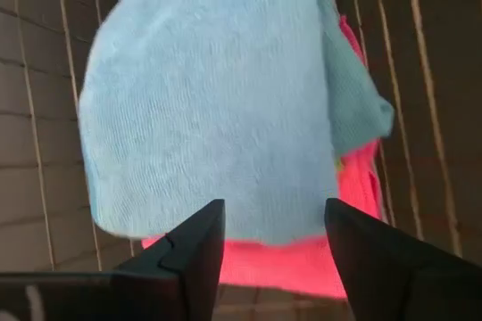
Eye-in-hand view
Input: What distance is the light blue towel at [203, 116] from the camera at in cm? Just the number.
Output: 13.9
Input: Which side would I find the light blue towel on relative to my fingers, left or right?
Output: left
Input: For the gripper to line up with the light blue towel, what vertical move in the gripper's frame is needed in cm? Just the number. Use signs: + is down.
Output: -2.9
